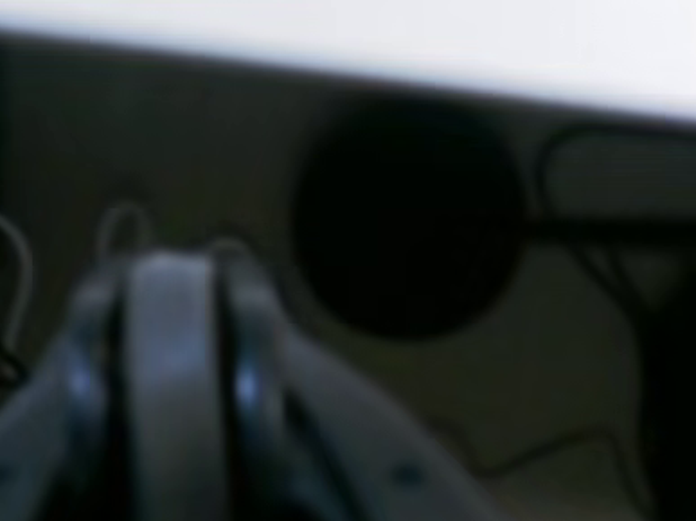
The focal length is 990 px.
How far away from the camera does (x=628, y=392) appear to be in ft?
2.738

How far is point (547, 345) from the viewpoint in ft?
2.674

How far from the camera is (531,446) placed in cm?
82.0

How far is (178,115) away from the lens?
742 millimetres

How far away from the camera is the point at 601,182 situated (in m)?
0.815

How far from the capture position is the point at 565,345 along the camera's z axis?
819 millimetres

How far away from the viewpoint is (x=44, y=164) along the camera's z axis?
2.370 feet

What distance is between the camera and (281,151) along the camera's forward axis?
2.491ft

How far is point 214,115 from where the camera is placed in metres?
0.748
